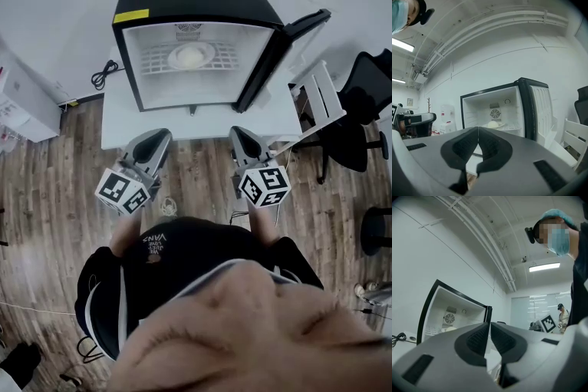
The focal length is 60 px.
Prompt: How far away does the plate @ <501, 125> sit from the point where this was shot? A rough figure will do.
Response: The camera is 42 cm from the plate @ <501, 125>.

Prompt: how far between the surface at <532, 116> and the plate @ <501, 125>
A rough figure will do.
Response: I get 24 cm.

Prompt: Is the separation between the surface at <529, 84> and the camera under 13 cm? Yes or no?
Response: no

